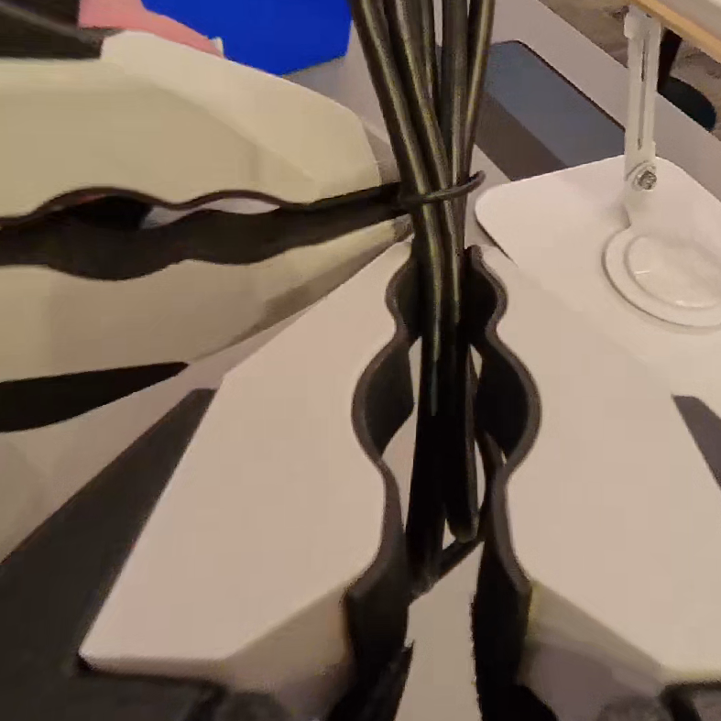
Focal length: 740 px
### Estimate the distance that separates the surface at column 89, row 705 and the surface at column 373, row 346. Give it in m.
0.054 m.

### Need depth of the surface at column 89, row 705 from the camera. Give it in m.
0.065 m.

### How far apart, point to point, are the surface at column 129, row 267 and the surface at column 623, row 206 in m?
0.394 m.

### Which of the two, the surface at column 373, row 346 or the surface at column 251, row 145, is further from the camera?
The surface at column 251, row 145.

